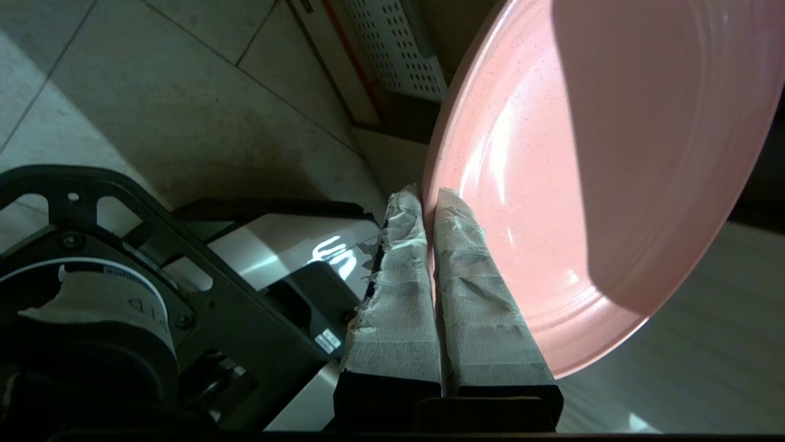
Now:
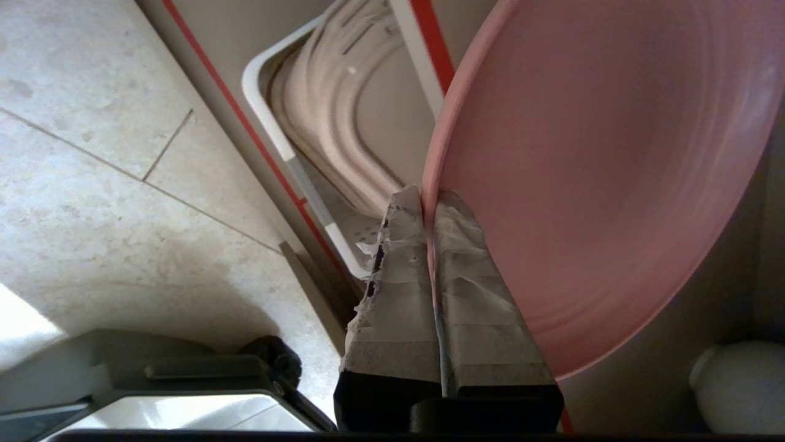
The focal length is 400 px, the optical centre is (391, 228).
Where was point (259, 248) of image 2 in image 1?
[328, 138]
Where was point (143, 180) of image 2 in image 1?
[236, 65]
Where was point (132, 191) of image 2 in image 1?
[227, 75]
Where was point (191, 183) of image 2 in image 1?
[273, 71]
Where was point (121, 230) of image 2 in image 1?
[217, 112]
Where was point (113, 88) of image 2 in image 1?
out of view
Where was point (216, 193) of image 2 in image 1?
[294, 83]
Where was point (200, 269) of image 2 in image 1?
[280, 154]
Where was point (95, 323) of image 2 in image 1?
[195, 200]
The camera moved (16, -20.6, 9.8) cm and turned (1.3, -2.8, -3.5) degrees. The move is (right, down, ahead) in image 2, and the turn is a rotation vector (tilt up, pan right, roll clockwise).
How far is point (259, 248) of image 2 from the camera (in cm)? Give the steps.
In image 1: (328, 138)
Lens distortion: small
Without the rotation = (328, 138) rotated by (-1.3, 2.8, 3.5) degrees = (353, 145)
Shift in y = 145 − 248 = -103 px
Pixels from centre = 145 − 228 = -83 px
Depth = (focal length × move down − pixels from centre × move ahead) ÷ shift = (400 × (-20.6) − (-83) × 9.8) ÷ (-103) = (-8240 − (-813.4)) ÷ (-103) = -7426.6 ÷ (-103) = 72.1 cm
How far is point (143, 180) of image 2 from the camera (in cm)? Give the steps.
In image 1: (236, 65)
Lens distortion: small
Without the rotation = (236, 65) rotated by (-1.3, 2.8, 3.5) degrees = (269, 70)
Shift in x = 269 − 143 = 126 px
Pixels from centre = 269 − 391 = -122 px
Depth = (focal length × move right − pixels from centre × move ahead) ÷ shift = (400 × 16 − (-122) × 9.8) ÷ 126 = (6400 − (-1195.6)) ÷ 126 = 7595.6 ÷ 126 = 60.3 cm
